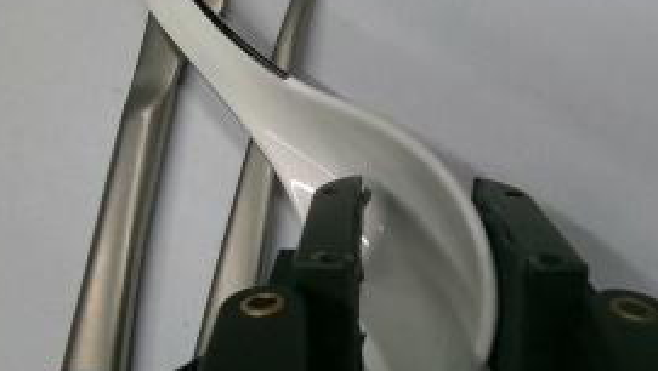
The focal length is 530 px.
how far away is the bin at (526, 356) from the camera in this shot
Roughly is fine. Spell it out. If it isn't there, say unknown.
unknown

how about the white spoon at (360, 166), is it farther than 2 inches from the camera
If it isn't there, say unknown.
yes

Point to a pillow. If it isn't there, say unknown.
unknown

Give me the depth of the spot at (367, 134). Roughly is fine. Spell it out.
four inches

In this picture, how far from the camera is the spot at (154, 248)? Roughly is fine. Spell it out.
five inches

